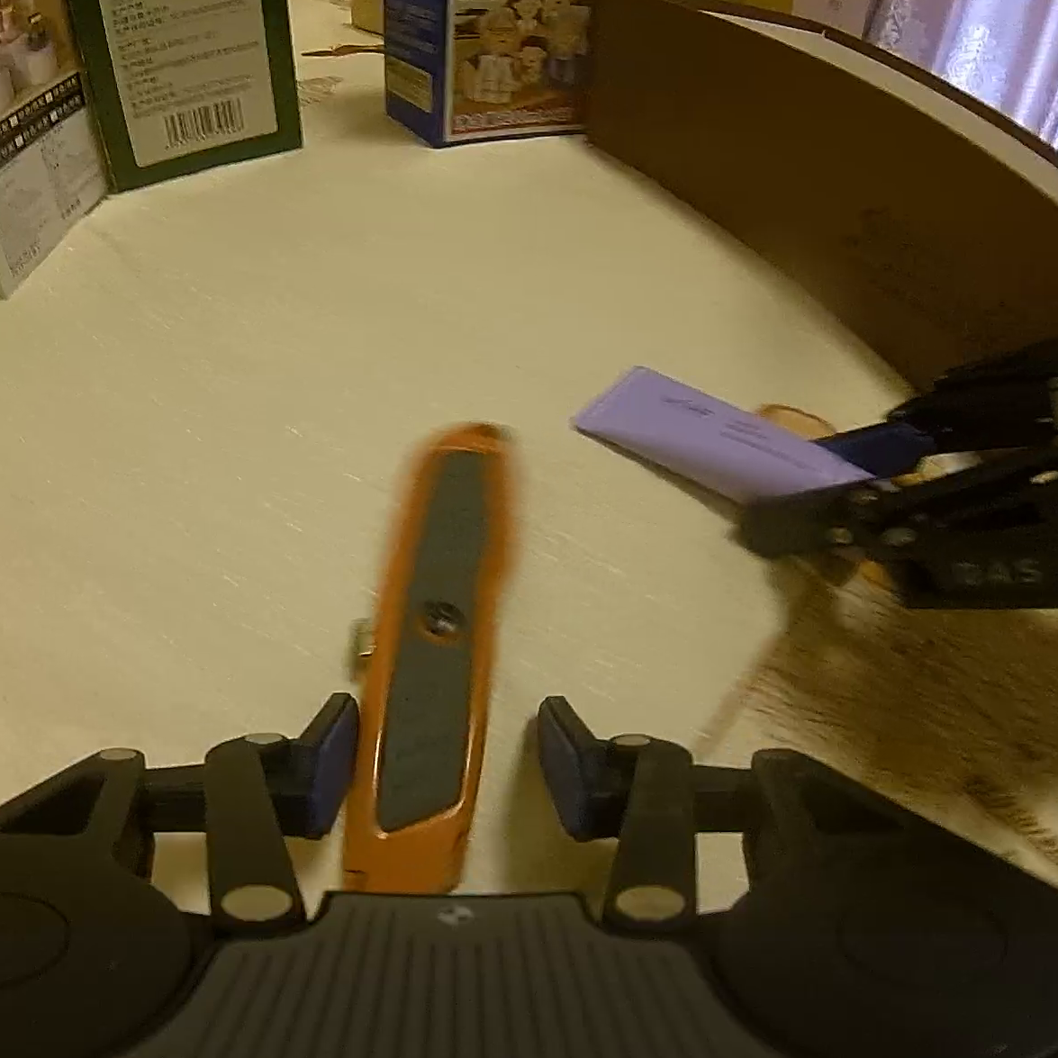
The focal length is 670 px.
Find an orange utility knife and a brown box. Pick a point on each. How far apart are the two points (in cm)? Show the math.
Orange utility knife: pixel (429, 664), depth ~ 14.9 cm
Brown box: pixel (885, 188), depth ~ 22.1 cm
Difference in the image plane ~ 27.1 cm
Depth difference = 22.1 - 14.9 = 7.2 cm
Distance = sqrt(difference in the image plane**2 + depth difference**2) = sqrt(27.1**2 + 7.2**2) = 28.0 cm
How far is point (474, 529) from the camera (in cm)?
17.9
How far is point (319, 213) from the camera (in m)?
0.320
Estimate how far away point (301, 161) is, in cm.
36.3
